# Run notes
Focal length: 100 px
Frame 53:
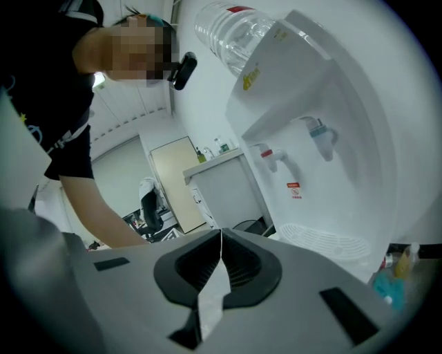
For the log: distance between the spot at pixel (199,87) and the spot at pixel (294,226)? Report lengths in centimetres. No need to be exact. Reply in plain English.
Just about 136 centimetres.
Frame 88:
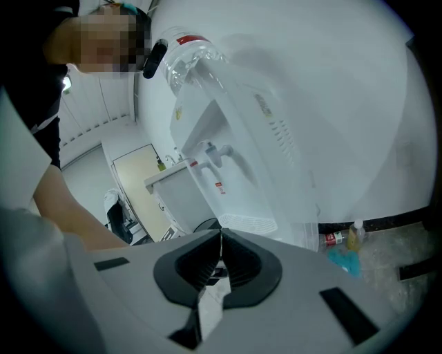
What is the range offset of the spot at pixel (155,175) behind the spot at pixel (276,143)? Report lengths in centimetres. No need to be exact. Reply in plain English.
Depth difference is 45 centimetres.
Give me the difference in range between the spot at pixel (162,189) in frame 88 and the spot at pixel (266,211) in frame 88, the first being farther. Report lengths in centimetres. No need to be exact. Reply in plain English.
by 44 centimetres
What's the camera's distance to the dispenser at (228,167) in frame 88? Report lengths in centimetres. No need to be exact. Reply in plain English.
Roughly 26 centimetres from the viewpoint.
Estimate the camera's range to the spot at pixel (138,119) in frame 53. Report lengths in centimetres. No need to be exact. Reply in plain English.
It's roughly 199 centimetres from the lens.
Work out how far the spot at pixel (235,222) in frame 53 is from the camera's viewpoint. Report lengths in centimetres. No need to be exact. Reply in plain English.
73 centimetres from the camera.
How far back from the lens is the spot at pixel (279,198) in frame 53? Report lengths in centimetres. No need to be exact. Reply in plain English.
Estimated at 26 centimetres.
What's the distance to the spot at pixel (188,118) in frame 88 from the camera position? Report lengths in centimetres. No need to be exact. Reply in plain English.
23 centimetres or so.
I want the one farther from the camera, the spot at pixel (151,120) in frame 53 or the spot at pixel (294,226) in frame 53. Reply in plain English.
That would be the spot at pixel (151,120) in frame 53.
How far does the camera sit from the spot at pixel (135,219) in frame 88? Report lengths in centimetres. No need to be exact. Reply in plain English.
The spot at pixel (135,219) in frame 88 sits about 175 centimetres away.
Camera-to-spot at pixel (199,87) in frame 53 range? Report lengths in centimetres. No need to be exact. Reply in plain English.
Looks like 91 centimetres.
